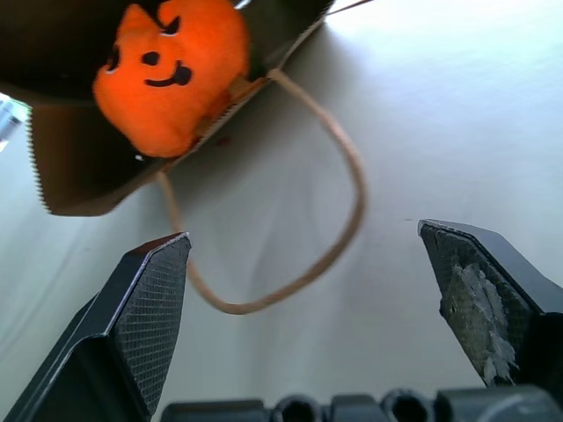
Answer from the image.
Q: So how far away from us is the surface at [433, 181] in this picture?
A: about 0.140 meters
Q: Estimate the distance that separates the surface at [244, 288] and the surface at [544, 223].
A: about 0.116 meters
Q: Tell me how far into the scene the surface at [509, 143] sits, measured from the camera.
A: about 0.133 meters
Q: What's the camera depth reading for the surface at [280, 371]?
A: about 0.130 meters
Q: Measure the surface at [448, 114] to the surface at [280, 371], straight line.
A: about 0.130 meters
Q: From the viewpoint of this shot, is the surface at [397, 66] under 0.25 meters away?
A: yes
